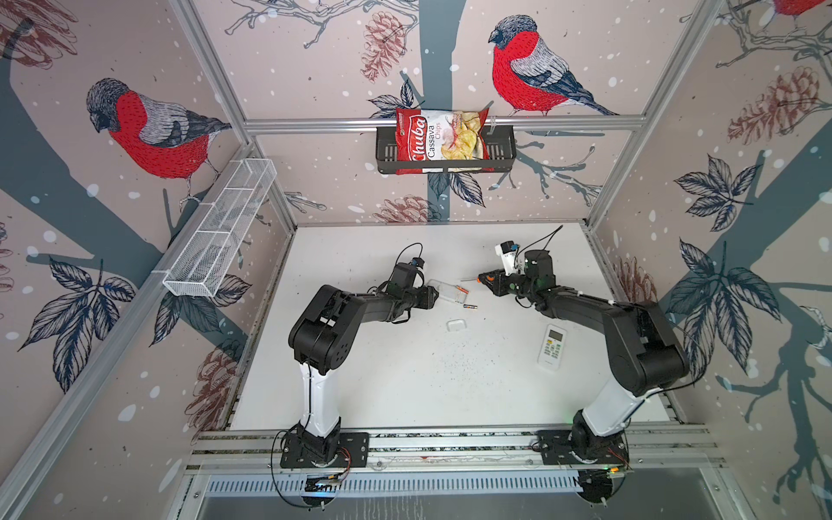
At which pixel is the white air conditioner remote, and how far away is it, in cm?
(551, 349), 89.4 cm
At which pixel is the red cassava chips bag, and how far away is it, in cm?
(421, 135), 88.4 cm
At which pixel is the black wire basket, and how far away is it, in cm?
(502, 144), 96.1 cm
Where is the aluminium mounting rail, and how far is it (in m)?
(656, 447), 0.758 m
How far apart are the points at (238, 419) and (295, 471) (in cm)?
21.1
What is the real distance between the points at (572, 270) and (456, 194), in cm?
49.1
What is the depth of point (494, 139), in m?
0.935
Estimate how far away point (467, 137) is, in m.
0.876
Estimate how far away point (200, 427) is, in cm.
77.5
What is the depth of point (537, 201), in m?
1.213
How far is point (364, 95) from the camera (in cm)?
91.4
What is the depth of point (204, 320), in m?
0.805
